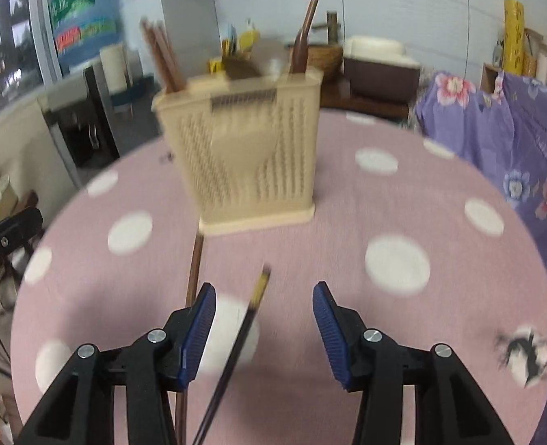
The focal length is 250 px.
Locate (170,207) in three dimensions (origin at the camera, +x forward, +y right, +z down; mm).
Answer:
(324, -141, -21)

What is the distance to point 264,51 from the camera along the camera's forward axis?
195 mm

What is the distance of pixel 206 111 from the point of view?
18.1 cm

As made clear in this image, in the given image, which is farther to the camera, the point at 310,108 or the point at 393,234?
the point at 393,234

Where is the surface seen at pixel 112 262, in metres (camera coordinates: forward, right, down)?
(0.256, -0.196, 0.049)

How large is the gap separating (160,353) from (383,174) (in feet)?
1.18

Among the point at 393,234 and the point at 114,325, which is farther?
the point at 393,234

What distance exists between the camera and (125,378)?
0.06 meters

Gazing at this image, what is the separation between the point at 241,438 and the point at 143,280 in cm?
18.4

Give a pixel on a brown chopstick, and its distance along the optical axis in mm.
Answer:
(193, 274), 237 mm

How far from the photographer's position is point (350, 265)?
0.768ft

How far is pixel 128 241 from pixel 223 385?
0.714 feet

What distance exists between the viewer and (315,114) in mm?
197

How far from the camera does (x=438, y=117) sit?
552mm

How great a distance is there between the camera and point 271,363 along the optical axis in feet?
0.56

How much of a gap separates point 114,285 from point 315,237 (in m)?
0.23

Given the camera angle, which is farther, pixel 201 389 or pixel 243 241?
pixel 243 241

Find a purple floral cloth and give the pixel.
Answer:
(528,157)

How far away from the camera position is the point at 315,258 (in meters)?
0.24
